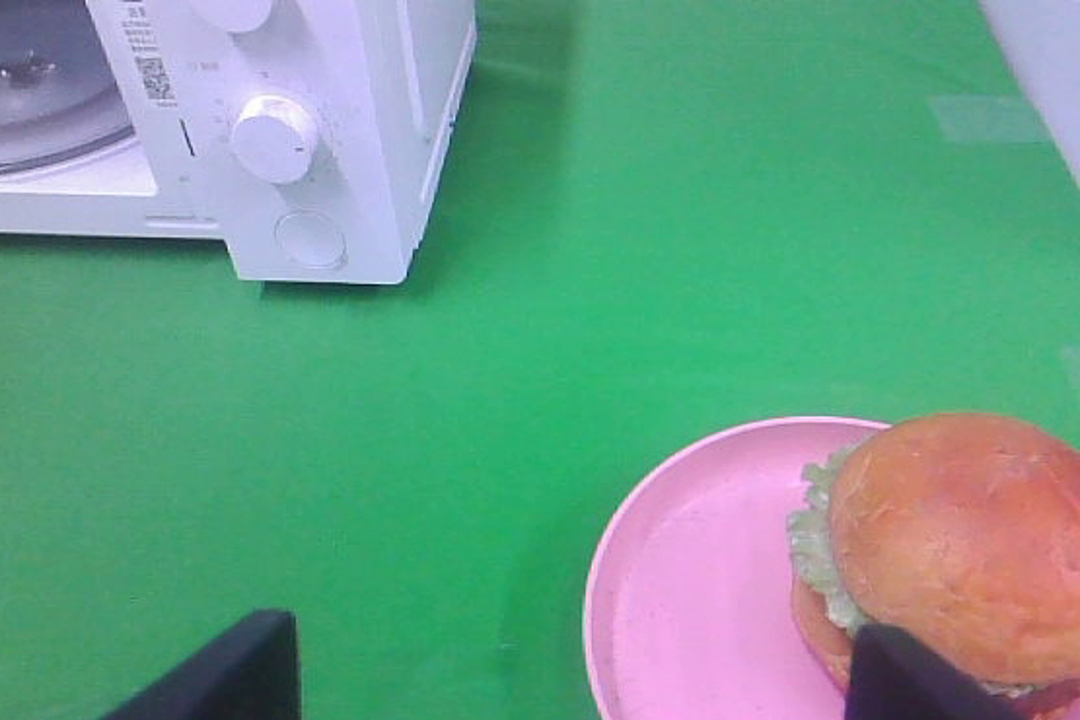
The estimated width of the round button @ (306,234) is 1.3 inches.
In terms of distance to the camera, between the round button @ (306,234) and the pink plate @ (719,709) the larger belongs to the round button.
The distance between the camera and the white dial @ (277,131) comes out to 17.2 inches.
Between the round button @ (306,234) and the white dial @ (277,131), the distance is 2.7 inches.
